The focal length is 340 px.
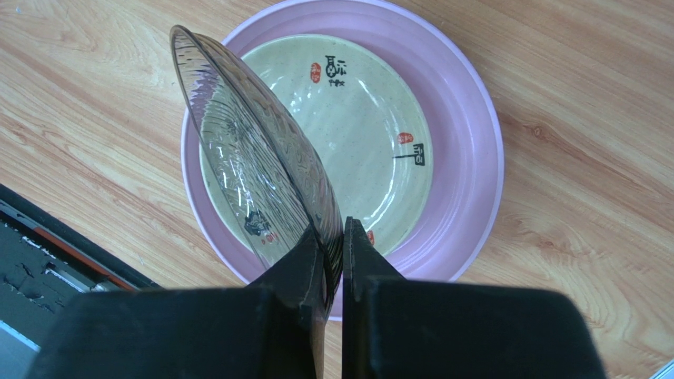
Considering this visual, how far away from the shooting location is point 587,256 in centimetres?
20.5

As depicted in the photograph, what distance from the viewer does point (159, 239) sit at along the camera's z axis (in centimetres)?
28.7

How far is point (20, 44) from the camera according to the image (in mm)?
270

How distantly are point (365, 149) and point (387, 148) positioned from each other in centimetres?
1.4

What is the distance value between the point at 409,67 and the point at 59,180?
31.0 centimetres

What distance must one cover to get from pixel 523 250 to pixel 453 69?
12.3 cm

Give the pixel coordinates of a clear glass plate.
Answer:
(245, 150)

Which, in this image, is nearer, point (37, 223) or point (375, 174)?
point (375, 174)

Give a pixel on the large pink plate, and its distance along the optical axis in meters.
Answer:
(466, 158), 0.197 meters

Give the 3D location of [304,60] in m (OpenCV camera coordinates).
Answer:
(-0.017, -0.077, 0.206)

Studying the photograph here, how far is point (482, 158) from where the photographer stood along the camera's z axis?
0.19m

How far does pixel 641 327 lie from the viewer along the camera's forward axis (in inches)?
8.21

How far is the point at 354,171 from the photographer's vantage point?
0.22 meters

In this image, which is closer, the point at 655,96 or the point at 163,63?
the point at 655,96

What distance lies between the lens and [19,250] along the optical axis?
0.33 m

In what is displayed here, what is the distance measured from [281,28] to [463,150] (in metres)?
0.13

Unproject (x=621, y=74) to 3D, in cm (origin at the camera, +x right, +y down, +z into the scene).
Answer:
(15.3, -6.0, 17.8)

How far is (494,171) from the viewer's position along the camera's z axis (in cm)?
18.2

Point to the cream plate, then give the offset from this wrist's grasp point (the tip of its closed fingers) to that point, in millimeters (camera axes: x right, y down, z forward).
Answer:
(372, 119), offset (25, -60, 62)

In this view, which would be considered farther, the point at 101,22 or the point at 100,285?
the point at 100,285
